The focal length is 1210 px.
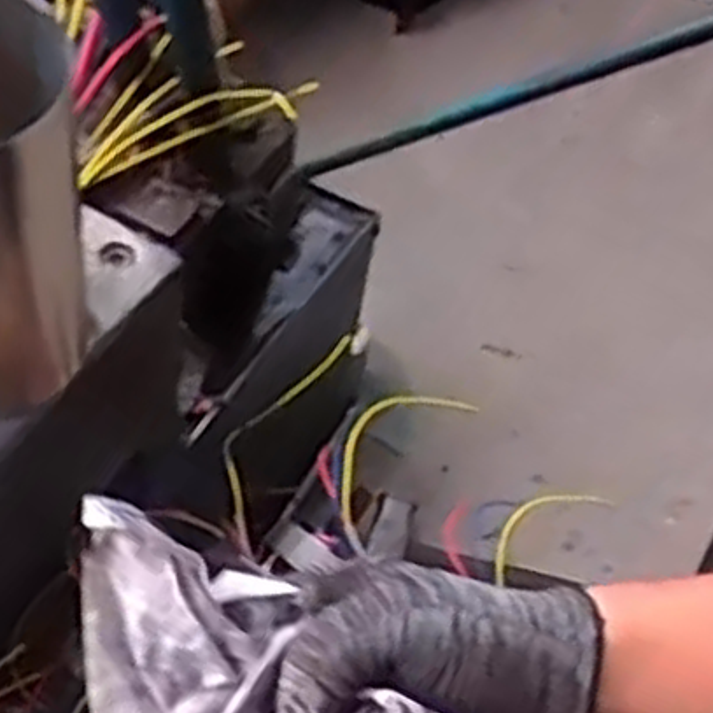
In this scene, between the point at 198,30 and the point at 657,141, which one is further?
the point at 657,141

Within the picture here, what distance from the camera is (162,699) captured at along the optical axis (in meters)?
0.419

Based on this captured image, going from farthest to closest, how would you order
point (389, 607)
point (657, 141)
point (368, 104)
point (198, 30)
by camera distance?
point (368, 104), point (657, 141), point (198, 30), point (389, 607)

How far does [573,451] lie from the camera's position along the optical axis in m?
1.237

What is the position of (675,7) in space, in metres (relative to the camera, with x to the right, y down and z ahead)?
(0.417, -0.454, 1.761)

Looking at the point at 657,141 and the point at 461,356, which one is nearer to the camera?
the point at 461,356

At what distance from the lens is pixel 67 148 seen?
0.528m

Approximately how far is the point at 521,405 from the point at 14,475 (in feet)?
2.025

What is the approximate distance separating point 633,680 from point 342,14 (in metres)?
1.289

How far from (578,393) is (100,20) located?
673mm

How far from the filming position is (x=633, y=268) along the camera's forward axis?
4.567 ft

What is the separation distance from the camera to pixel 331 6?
162.4cm

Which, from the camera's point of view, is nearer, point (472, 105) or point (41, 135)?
point (41, 135)

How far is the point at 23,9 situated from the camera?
20.93 inches

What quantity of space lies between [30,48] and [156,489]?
338 mm

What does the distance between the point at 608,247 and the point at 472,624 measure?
3.405 feet

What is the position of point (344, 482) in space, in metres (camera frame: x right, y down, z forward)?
(-0.010, 0.093, 0.891)

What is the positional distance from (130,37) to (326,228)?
24.2 cm

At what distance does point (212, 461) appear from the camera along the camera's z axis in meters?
0.840

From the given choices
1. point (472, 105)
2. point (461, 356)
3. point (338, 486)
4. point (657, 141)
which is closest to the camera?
point (472, 105)

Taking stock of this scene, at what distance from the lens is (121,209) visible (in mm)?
806

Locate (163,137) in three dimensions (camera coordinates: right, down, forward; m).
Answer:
(-0.130, -0.144, 0.830)

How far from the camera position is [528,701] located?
43.5 centimetres
